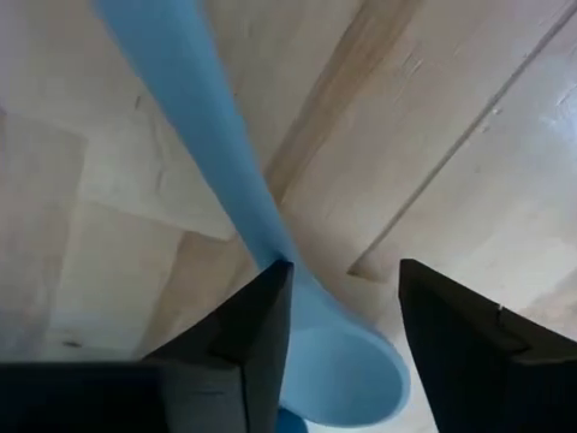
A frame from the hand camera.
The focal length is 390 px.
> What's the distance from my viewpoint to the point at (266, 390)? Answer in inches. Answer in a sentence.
From the viewpoint of this photo, the point at (266, 390) is 3.0 inches away.
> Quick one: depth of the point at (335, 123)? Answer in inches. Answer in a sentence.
In this image, the depth of the point at (335, 123) is roughly 3.4 inches.
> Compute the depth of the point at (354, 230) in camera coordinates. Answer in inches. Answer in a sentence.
The distance from the camera to the point at (354, 230) is 4.2 inches.
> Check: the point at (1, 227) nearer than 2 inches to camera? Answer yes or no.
No.
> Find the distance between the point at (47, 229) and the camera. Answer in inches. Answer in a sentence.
From the viewpoint of this photo, the point at (47, 229) is 3.9 inches away.
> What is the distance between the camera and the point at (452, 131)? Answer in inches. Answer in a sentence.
From the viewpoint of this photo, the point at (452, 131) is 3.5 inches away.
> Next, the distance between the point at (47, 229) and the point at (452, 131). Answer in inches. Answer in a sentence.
The distance from the point at (47, 229) to the point at (452, 131) is 3.9 inches.
